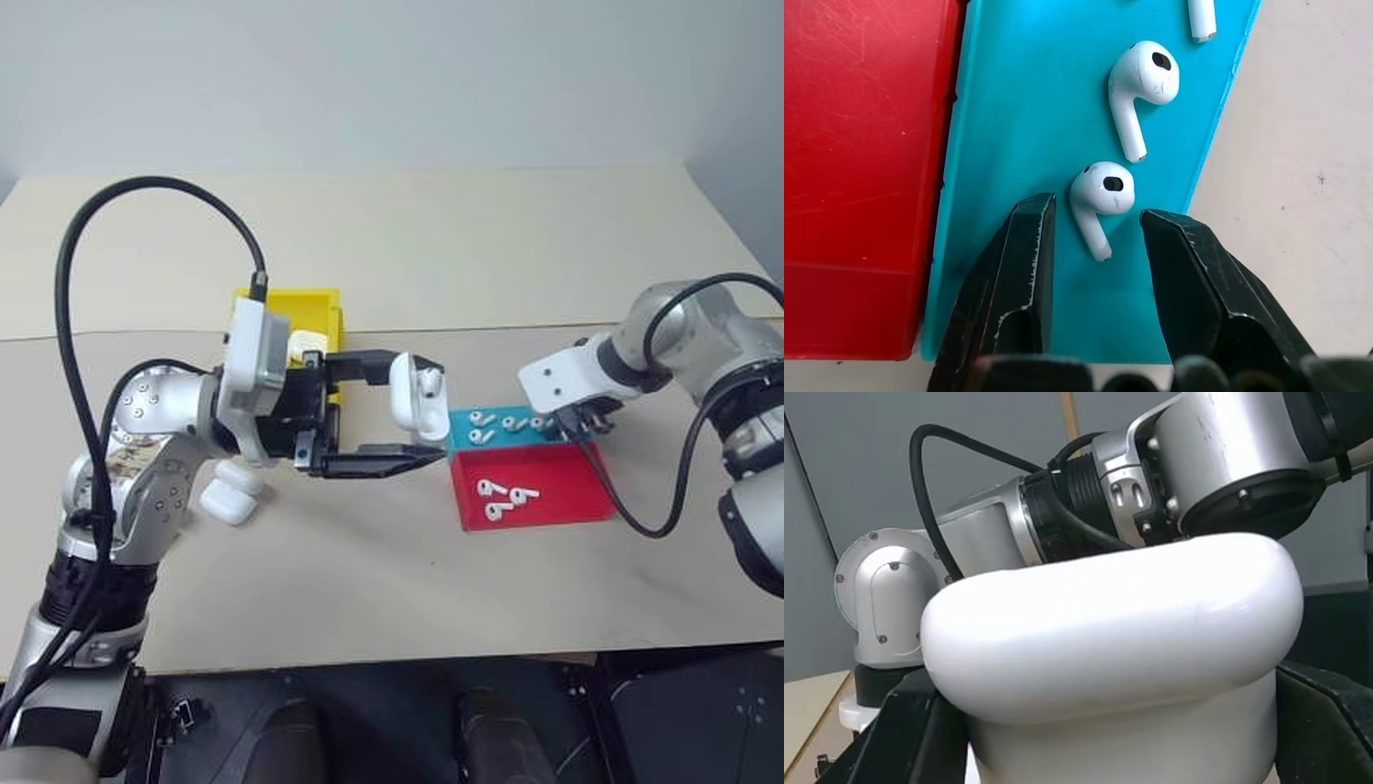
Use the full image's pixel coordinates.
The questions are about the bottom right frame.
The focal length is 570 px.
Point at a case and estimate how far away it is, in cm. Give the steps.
Location: (1120, 676)
Edge pixels: (966, 715), (1277, 664)
Size in the image = √((1277 - 966)² + (715 - 664)²) = 315 px
Real size ≈ 4.4 cm
Depth = focal length · real size / size in the image = 570 · 4.4 / 315 = 8.0 cm
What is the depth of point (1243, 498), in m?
0.242
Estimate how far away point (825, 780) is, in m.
0.068
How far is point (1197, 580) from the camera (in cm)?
7.3
